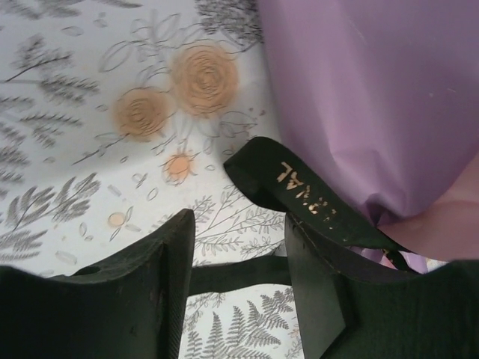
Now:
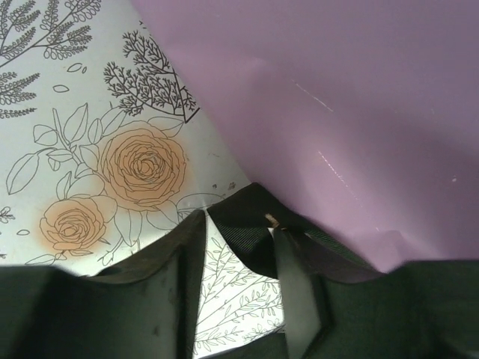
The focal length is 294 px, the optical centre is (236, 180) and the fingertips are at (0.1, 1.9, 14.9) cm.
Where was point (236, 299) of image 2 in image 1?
[244, 211]
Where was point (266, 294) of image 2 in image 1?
[266, 212]
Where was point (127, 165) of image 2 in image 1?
[194, 73]
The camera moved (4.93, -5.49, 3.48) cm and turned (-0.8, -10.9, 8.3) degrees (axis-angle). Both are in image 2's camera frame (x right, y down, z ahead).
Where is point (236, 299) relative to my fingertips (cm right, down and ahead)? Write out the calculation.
Match in image 1: (244, 211)
Lens distortion: small
Without the rotation = (244, 211) rotated by (0.8, 10.9, -8.3) degrees = (305, 202)
Shift in y = 202 - 299 = -97 px
Pixels from centre = 202 - 180 = 22 px
Depth = (focal length * move down - pixels from centre * move ahead) / shift = (294 * (-5.49) - 22 * 3.48) / (-97) = (-1614.06 - 76.56) / (-97) = -1690.62 / (-97) = 17.4 cm
Right of the camera = (x - centre x) * depth / focal length = (236 - 236) * 17.4 / 294 = 0.0 cm
Down from the camera = (y - centre y) * depth / focal length = (299 - 180) * 17.4 / 294 = 7.0 cm
From the fingertips = (right, down, depth) - fingertips = (0.0, 7.0, 17.4) - (0.1, 1.9, 14.9) = (-0.1, 5.1, 2.5) cm
Between the fingers? no
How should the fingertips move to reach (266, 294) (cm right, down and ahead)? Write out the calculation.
Match in image 1: (266, 212)
Lens distortion: small
Without the rotation = (266, 212) rotated by (0.8, 10.9, -8.3) degrees = (328, 200)
Shift in y = 200 - 294 = -94 px
Pixels from centre = 200 - 180 = 20 px
Depth = (focal length * move down - pixels from centre * move ahead) / shift = (294 * (-5.49) - 20 * 3.48) / (-94) = (-1614.06 - 69.6) / (-94) = -1683.66 / (-94) = 17.9 cm
Right of the camera = (x - centre x) * depth / focal length = (266 - 236) * 17.9 / 294 = 1.8 cm
Down from the camera = (y - centre y) * depth / focal length = (294 - 180) * 17.9 / 294 = 6.9 cm
From the fingertips = (right, down, depth) - fingertips = (1.8, 6.9, 17.9) - (0.1, 1.9, 14.9) = (1.7, 5.0, 3.0) cm
Between the fingers? no
